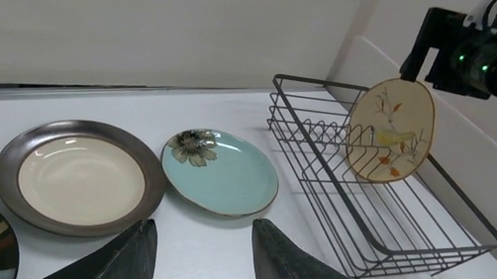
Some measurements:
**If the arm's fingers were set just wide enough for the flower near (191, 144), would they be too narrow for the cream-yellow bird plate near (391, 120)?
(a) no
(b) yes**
(b)

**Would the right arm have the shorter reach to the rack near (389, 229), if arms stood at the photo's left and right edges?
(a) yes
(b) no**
(a)

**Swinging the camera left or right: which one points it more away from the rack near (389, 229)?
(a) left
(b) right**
(a)

